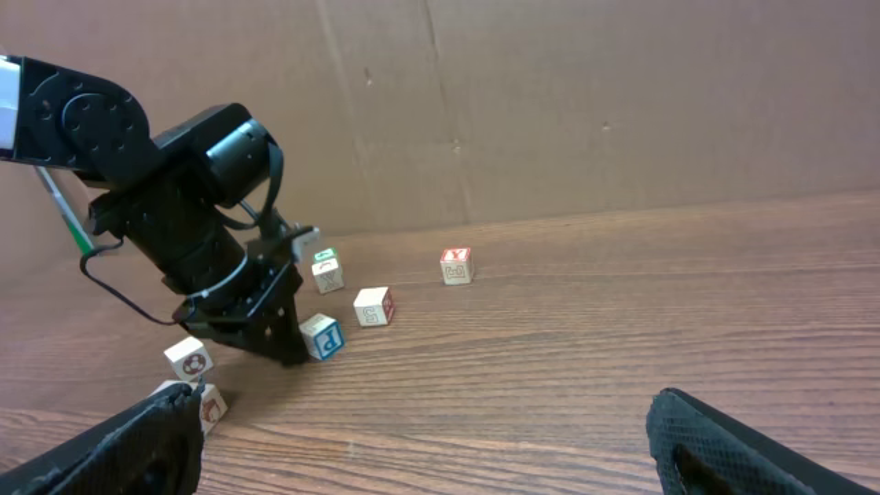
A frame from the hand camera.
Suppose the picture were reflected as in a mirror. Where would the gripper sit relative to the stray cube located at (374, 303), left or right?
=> left
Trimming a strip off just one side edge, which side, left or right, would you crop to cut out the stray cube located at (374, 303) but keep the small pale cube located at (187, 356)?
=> right
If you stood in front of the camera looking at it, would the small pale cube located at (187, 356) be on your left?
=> no
